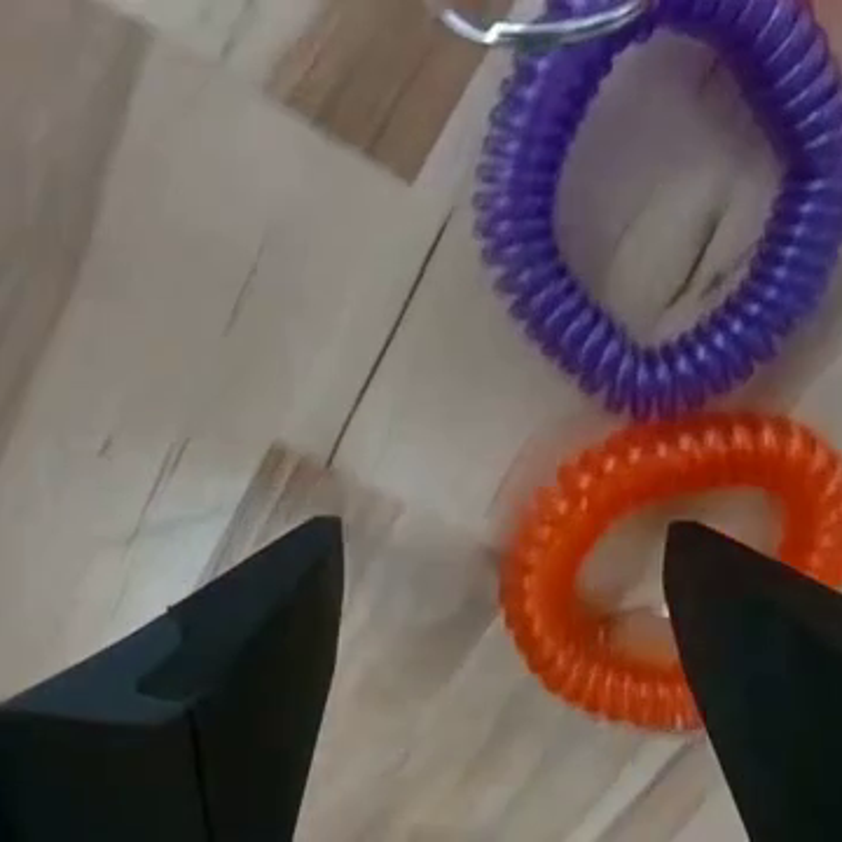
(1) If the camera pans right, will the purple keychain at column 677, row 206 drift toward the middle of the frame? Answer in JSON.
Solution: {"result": "yes"}
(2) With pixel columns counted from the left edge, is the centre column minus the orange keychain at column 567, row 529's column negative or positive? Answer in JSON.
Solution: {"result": "negative"}
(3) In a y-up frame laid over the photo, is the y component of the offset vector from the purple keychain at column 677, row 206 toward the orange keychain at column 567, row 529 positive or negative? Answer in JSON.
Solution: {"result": "negative"}
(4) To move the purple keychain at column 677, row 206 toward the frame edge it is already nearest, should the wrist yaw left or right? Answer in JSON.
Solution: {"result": "left"}
